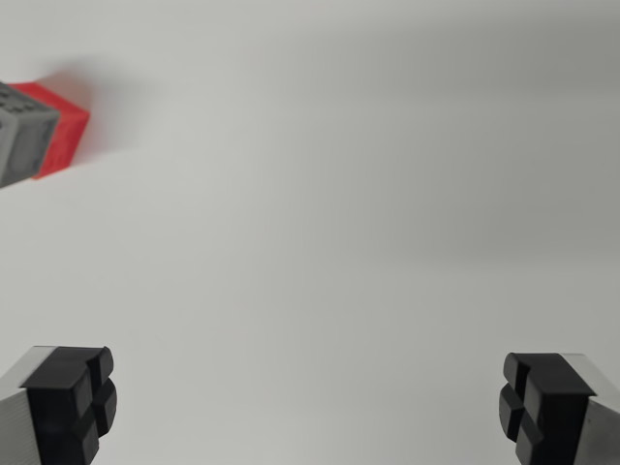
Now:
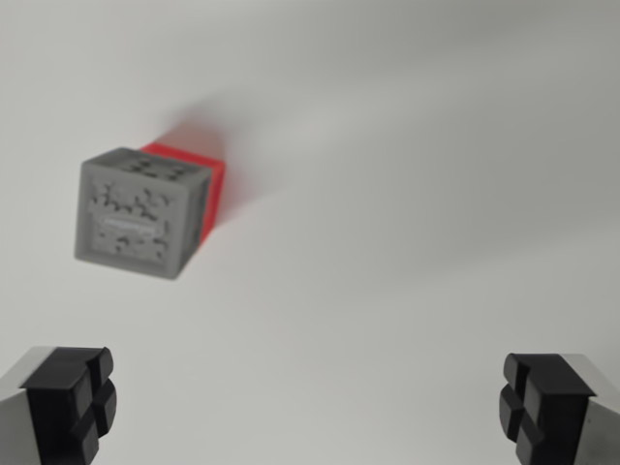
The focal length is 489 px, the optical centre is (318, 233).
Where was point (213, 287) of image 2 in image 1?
[62, 216]
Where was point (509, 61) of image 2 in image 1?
[332, 92]
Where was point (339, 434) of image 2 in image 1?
[149, 368]
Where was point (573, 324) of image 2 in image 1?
[353, 316]
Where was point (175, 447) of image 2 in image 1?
[6, 348]
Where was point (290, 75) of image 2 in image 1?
[157, 55]
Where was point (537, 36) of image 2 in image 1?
[357, 78]
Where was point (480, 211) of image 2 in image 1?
[294, 207]
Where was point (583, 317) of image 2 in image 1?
[362, 312]
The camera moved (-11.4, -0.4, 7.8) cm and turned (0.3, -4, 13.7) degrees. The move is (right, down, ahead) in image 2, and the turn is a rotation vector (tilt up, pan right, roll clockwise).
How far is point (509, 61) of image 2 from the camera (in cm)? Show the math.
In image 1: (332, 92)
Lens distortion: small
Without the rotation = (332, 92) rotated by (-0.3, 4, -13.7) degrees = (332, 91)
Disparity in x = 332 - 509 = -177 px
Pixels from centre = 332 - 318 = 14 px
Depth = (focal length * move right - pixels from centre * move ahead) / disparity = (489 * (-11.4) - 14 * 7.8) / (-177) = (-5574.6 - 109.2) / (-177) = -5683.8 / (-177) = 32.1 cm
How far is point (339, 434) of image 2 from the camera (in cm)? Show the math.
In image 1: (149, 368)
Lens distortion: small
Without the rotation = (149, 368) rotated by (-0.3, 4, -13.7) degrees = (222, 400)
Disparity in x = 222 - 339 = -117 px
Pixels from centre = 222 - 318 = -96 px
Depth = (focal length * move right - pixels from centre * move ahead) / disparity = (489 * (-11.4) - (-96) * 7.8) / (-117) = (-5574.6 - (-748.8)) / (-117) = -4825.8 / (-117) = 41.2 cm
